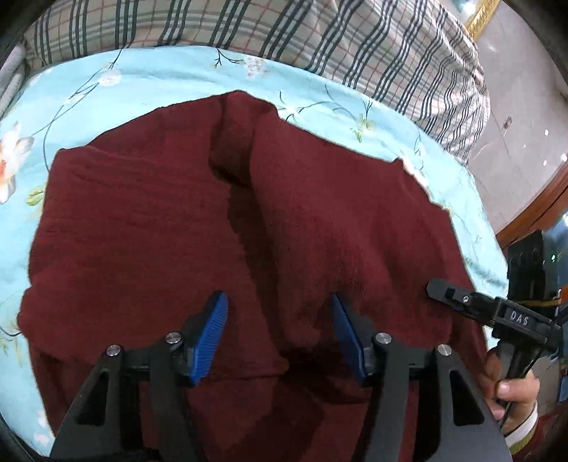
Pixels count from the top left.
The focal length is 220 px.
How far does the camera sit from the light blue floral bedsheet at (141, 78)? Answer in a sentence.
The light blue floral bedsheet at (141, 78) lies at roughly 0.161 m from the camera.
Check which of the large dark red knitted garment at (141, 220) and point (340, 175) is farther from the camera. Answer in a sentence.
Depth comparison of the large dark red knitted garment at (141, 220) and point (340, 175): the farther is point (340, 175).
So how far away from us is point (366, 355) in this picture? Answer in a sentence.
The camera sees point (366, 355) at a depth of 0.068 m.
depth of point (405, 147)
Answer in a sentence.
The range from the camera to point (405, 147) is 0.328 m.
